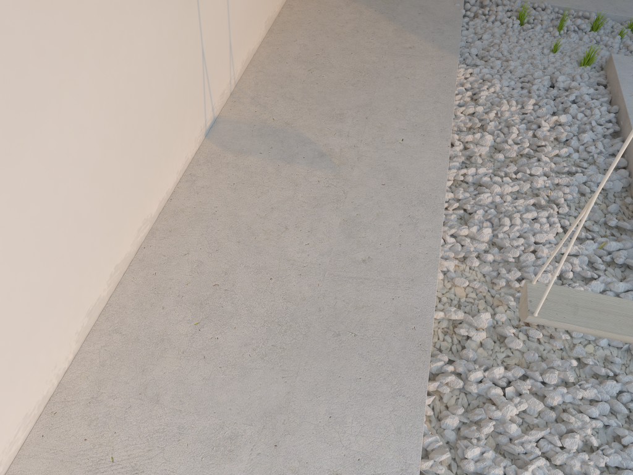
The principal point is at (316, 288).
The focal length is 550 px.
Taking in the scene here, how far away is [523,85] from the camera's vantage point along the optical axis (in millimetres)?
2929

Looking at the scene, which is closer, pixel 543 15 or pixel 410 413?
pixel 410 413

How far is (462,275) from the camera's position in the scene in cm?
207

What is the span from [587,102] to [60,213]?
260 cm

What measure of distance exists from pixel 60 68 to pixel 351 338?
1.11 m

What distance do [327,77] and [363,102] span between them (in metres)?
0.28

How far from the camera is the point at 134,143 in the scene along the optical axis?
178 cm

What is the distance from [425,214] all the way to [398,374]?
77 cm

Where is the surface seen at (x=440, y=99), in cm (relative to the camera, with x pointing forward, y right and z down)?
(275, 62, -96)

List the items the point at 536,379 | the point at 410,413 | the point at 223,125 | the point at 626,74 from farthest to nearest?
the point at 626,74, the point at 223,125, the point at 536,379, the point at 410,413

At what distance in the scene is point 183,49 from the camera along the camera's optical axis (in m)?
2.01

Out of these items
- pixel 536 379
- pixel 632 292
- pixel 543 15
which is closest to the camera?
pixel 536 379

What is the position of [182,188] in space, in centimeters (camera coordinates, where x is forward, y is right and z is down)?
(220, -54, -41)

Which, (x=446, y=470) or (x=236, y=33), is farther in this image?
(x=236, y=33)

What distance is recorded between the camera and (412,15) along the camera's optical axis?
333 centimetres

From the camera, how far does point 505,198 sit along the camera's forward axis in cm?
231

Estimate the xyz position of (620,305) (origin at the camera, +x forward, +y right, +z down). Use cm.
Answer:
(144, 80, 4)

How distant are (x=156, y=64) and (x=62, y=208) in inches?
26.2

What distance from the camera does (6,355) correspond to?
1.34 metres

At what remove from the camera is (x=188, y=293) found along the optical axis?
1.86 meters

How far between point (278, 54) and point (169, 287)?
1672mm

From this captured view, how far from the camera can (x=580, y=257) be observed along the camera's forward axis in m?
2.14

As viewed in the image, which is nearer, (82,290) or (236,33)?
(82,290)
